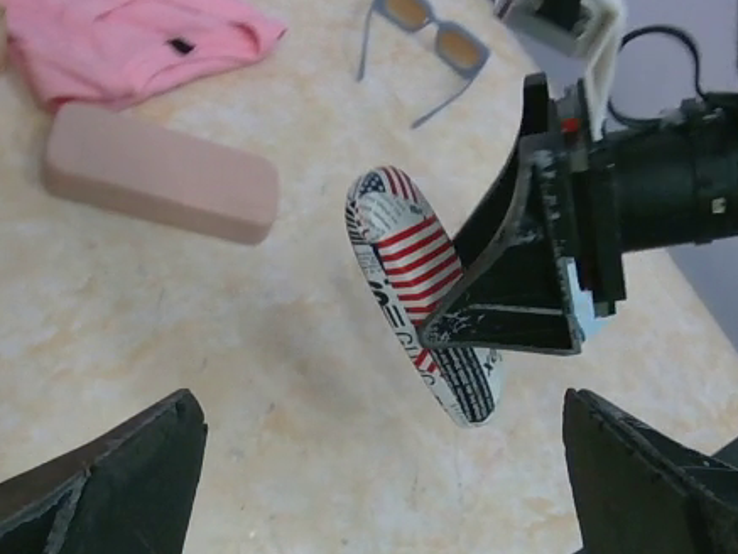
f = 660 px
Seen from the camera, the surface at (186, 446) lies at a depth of 13.6 cm.
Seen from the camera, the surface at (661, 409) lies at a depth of 62.4 cm.
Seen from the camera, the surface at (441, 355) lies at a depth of 33.7 cm.
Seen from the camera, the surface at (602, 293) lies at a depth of 29.4 cm.
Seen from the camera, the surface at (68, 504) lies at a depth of 8.6 cm.
